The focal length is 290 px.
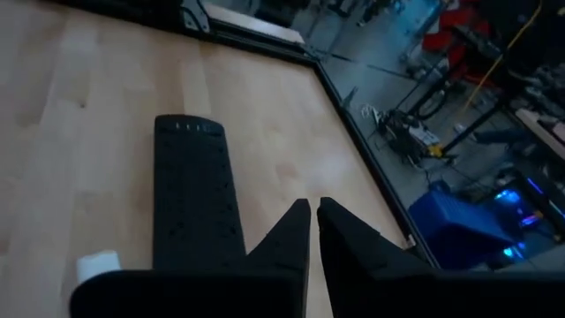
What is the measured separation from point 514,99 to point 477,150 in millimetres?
1277

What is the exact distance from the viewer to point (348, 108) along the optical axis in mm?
666

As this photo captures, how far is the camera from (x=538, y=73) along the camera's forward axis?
192.2 cm

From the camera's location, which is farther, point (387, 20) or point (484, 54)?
point (387, 20)

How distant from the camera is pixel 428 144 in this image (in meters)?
2.48

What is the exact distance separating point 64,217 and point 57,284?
0.07 m

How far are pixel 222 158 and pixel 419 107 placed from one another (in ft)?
9.17

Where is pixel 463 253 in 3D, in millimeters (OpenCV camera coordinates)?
(886, 455, 1390)

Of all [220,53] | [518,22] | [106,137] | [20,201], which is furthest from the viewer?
[518,22]

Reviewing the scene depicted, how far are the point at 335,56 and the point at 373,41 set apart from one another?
1452 mm

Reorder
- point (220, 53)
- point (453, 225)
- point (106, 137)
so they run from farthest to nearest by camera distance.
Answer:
point (453, 225), point (220, 53), point (106, 137)

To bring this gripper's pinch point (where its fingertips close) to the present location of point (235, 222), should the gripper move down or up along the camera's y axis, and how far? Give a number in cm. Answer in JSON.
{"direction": "down", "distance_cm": 5.3}

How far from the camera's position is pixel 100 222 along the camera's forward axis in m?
0.30

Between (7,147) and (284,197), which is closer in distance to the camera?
(7,147)

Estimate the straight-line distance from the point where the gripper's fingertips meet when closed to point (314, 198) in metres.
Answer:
0.35

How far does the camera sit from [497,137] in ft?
10.36

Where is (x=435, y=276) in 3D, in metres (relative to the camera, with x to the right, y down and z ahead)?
(0.020, 0.015, 0.037)

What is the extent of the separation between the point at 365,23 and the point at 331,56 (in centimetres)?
183.6

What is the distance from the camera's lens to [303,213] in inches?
3.48

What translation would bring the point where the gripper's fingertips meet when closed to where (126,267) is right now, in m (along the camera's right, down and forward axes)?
(-0.169, 0.088, 0.177)

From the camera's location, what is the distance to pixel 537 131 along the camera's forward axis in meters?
1.79

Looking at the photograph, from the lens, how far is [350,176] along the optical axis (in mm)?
538

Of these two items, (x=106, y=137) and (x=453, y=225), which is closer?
(x=106, y=137)

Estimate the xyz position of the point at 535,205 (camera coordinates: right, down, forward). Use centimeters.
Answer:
(177.8, 31.0, 199.2)

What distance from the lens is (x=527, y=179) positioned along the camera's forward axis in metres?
2.16

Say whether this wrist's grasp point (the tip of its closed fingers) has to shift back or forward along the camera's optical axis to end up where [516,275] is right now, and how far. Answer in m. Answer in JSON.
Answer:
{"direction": "back", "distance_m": 0.074}

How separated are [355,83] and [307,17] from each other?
104.5 centimetres
